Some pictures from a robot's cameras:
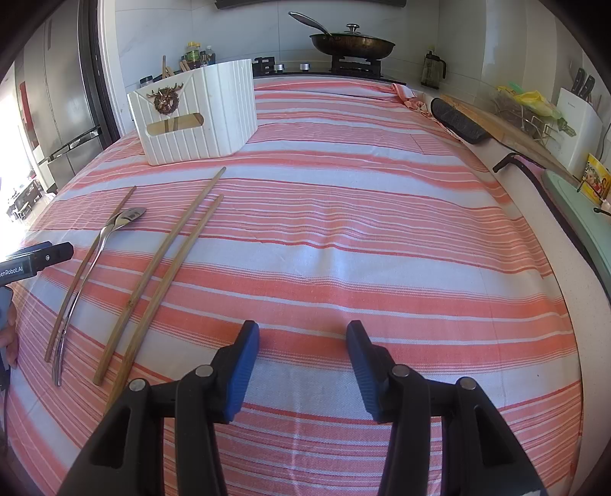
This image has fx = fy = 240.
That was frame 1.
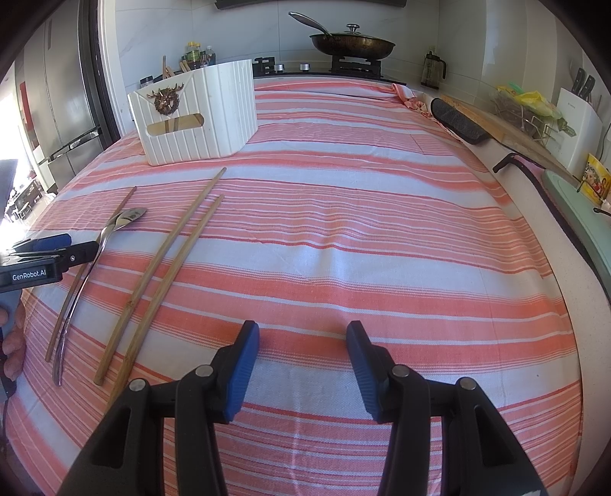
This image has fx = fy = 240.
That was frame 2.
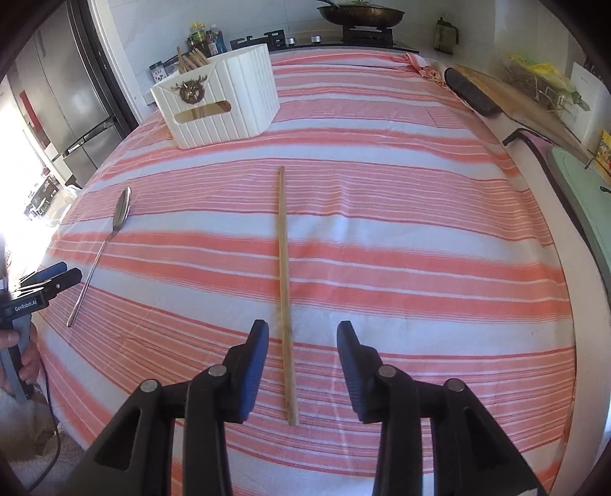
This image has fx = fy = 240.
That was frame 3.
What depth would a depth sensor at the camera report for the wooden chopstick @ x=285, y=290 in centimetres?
16.6 centimetres
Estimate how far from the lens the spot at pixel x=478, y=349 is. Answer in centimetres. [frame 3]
12.1 centimetres
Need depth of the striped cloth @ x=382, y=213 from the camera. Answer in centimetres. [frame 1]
18.4 centimetres
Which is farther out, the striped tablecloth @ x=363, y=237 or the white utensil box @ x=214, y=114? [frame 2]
The white utensil box
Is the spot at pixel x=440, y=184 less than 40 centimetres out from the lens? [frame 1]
Yes
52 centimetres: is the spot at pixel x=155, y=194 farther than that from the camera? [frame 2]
No
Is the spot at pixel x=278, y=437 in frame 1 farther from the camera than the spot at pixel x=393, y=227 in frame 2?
No
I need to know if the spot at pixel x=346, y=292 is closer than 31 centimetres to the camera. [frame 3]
Yes
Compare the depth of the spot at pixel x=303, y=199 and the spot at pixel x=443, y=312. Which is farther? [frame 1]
The spot at pixel x=303, y=199
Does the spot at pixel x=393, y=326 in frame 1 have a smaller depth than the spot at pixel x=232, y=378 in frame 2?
No
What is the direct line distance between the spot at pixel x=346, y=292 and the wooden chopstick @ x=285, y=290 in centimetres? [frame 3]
4.4 centimetres
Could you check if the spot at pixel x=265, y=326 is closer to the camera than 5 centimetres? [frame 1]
No
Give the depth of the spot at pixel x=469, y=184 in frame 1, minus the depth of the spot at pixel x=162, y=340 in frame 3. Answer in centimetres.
5.4 centimetres
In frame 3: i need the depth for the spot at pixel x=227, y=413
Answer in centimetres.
6.4 centimetres
